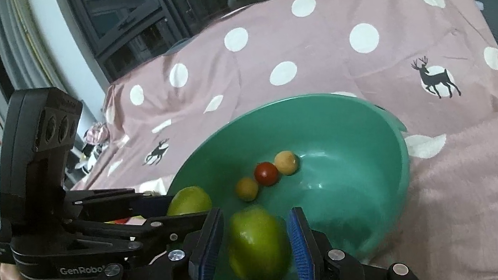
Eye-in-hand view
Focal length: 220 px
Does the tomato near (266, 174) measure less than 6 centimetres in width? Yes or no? Yes.
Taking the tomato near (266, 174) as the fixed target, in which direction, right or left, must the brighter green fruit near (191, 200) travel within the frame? Right.
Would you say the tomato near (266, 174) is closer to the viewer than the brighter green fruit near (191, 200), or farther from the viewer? Farther.
